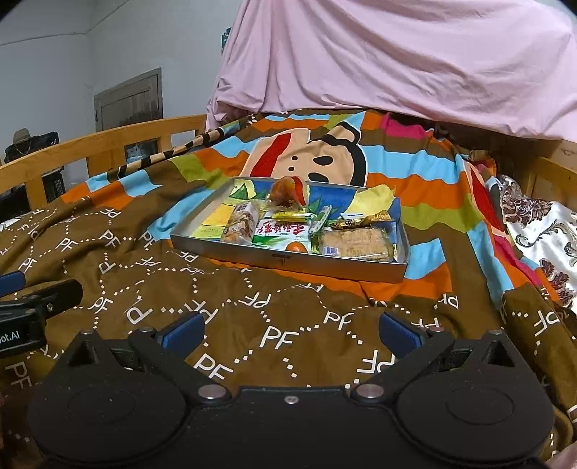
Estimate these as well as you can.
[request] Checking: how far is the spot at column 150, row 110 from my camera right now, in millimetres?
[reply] 1399 millimetres.
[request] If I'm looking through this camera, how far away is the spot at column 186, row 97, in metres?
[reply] 1.262 metres.
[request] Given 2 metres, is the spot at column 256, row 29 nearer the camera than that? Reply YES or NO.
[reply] YES.
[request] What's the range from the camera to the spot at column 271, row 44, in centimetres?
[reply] 85.7 centimetres.
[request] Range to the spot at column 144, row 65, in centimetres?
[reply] 125.8 centimetres.
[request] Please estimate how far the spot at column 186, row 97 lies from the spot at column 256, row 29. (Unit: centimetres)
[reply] 62.9 centimetres.
